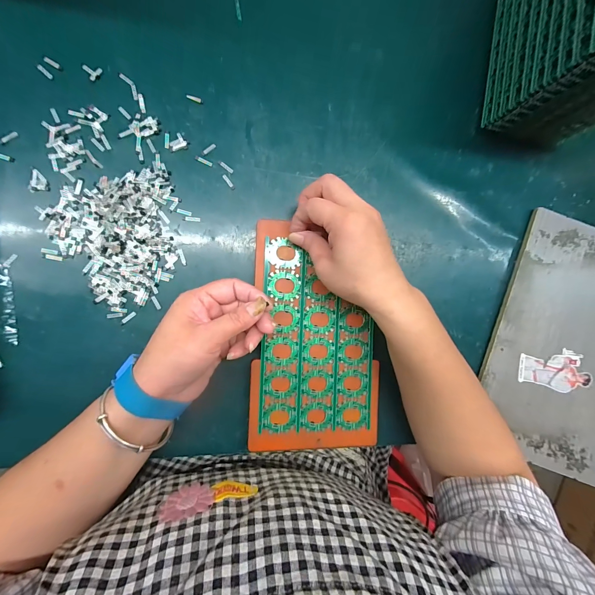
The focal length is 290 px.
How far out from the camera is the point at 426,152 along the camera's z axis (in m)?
0.338

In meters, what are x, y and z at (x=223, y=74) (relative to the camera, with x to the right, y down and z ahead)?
(-0.077, -0.234, 0.302)

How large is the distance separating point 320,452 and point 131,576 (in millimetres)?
202

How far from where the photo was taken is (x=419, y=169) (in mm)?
336

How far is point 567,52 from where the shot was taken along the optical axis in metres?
0.247

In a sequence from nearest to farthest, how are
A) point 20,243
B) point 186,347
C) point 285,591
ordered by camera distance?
1. point 285,591
2. point 186,347
3. point 20,243

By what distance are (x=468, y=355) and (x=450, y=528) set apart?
183 mm

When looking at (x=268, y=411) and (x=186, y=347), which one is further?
(x=268, y=411)

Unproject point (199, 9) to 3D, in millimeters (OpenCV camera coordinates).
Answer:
(-102, -300, 300)

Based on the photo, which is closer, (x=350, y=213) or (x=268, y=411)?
(x=350, y=213)

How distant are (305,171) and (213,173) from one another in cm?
9.9

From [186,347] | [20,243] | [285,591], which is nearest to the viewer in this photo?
[285,591]

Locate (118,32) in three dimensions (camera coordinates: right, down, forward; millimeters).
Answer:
(-179, -265, 287)

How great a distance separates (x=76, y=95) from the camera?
280mm

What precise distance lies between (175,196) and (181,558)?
29.6 cm

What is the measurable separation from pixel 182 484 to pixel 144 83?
1.242 feet

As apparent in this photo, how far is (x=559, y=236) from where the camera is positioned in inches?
13.92

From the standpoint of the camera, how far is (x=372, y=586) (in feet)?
0.549

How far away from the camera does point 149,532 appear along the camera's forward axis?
0.634ft

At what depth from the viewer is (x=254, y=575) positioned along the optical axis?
16.4 cm

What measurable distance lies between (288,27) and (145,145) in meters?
0.196

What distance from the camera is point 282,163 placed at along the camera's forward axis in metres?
0.315

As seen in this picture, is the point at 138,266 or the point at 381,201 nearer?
the point at 138,266
